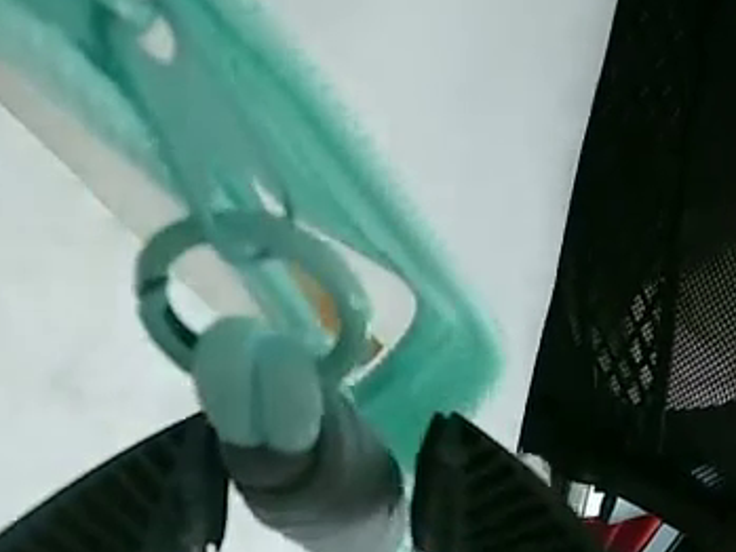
Euclidean distance pixel (121, 405) to pixel (538, 74) (centimetres): 24.9
pixel (9, 403) distance to camera (centimetres): 32.6
how much farther pixel (435, 220) is than pixel (20, 544) (centimetres): 34.5
distance camera to pixel (123, 352) (centimetres): 35.2
